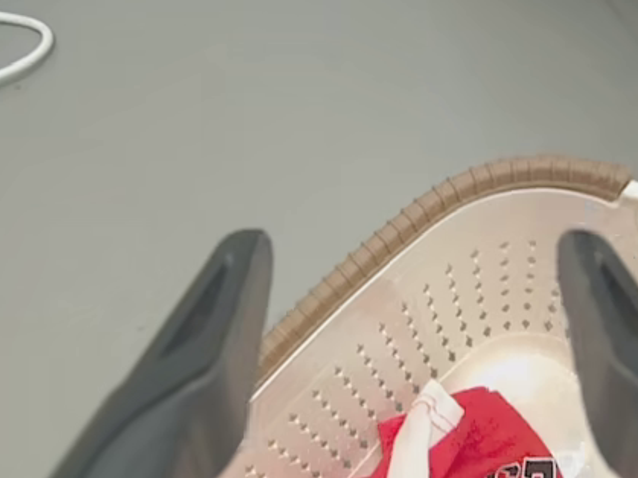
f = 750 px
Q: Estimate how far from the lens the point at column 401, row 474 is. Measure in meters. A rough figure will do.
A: The camera is 0.33 m from the point at column 401, row 474.
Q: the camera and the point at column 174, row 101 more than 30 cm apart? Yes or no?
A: yes
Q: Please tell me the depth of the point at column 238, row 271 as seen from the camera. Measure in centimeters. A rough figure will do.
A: Roughly 10 cm from the viewpoint.
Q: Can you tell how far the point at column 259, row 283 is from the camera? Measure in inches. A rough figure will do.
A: Maybe 4 in.
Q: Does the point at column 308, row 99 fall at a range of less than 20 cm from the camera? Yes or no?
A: no
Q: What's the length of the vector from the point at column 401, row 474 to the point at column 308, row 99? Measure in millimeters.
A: Just about 265 mm.
